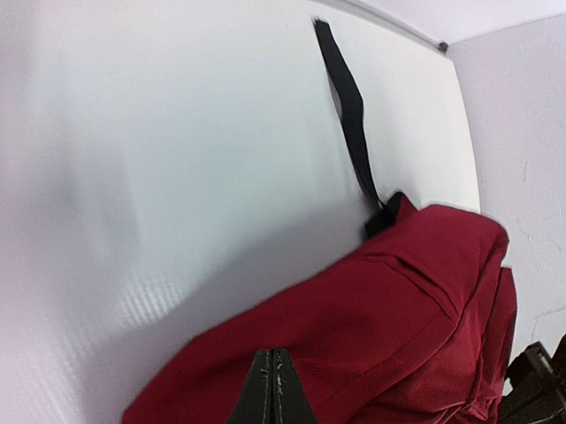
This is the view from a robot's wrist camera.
Which of the spot at pixel column 166, row 228 and the spot at pixel column 254, row 191 is the camera farther from? The spot at pixel column 254, row 191
So how far is the spot at pixel column 278, row 258 from the spot at pixel column 254, row 191? In cm, please. A rough figure will do. 5 cm
is the spot at pixel column 149, row 342 further away than 11 cm from cam
(yes/no) Yes
Length of the straight line joining the spot at pixel column 522, row 237 and the spot at pixel column 149, row 342? In cm, please. A rough figure will do. 71 cm
